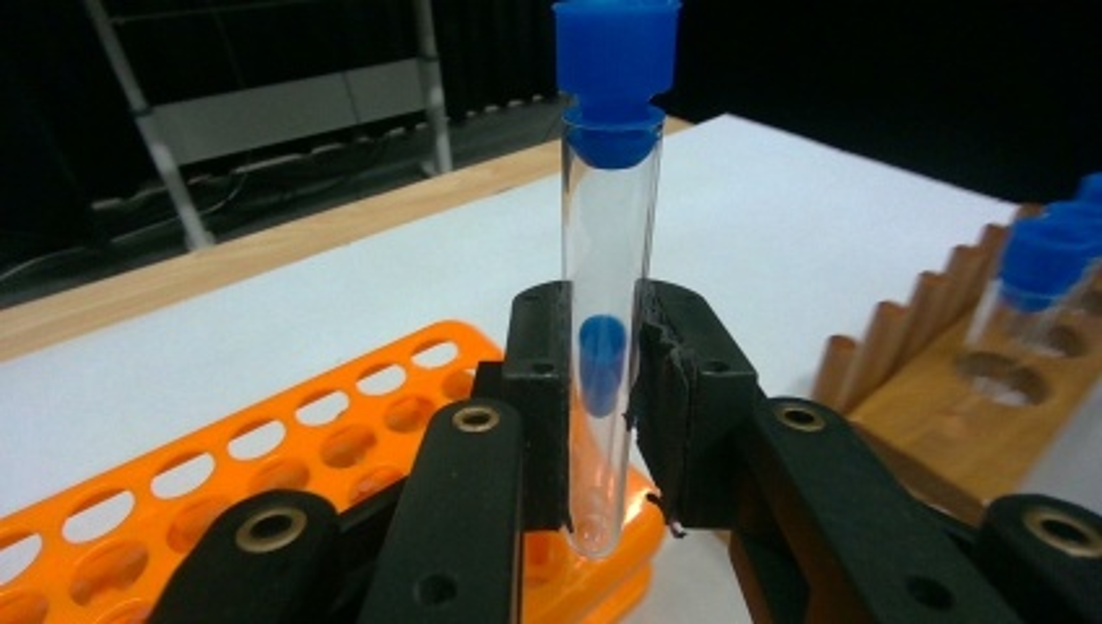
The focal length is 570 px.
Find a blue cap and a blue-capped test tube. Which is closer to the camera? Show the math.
Blue cap: at (1046, 256), depth ≈ 13.2 cm
Blue-capped test tube: at (614, 32), depth ≈ 5.8 cm
Comparison: 5.8 < 13.2
Answer: blue-capped test tube
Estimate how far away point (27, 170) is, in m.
1.274
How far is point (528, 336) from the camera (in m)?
0.085
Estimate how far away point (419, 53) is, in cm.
164.7
